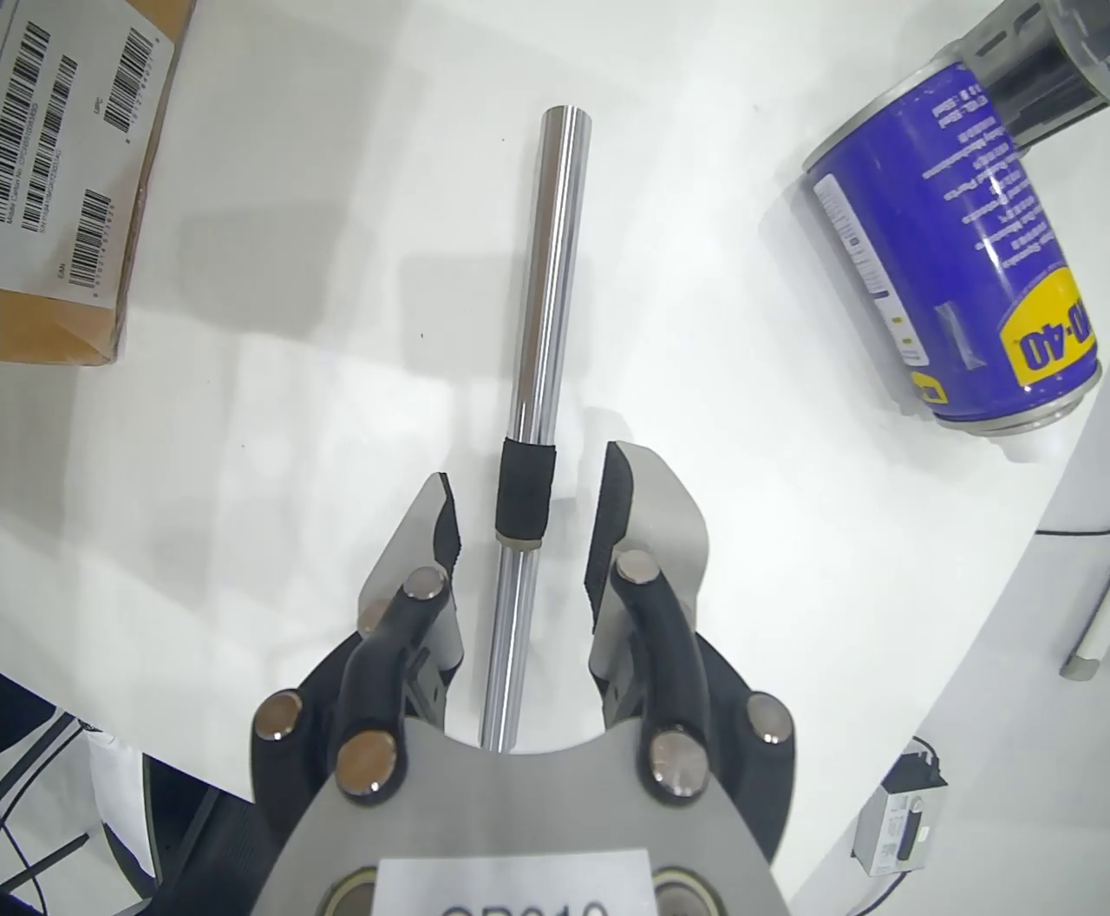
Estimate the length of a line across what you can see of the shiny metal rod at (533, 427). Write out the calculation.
Real size ≈ 1.6 cm
Edges: (508, 425), (555, 430)
Size in the image = √((555 - 508)² + (430 - 425)²) = 47 px
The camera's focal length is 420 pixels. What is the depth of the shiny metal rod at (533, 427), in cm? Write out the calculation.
Distance = focal length × real size / size in the image = 420 × 1.6 / 47 = 14.3 cm
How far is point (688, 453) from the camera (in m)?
0.153
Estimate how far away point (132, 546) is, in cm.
17.5
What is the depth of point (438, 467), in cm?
16.1
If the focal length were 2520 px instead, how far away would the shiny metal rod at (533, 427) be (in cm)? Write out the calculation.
Distance = focal length × real size / size in the image = 2520 × 1.6 / 47 = 85.8 cm
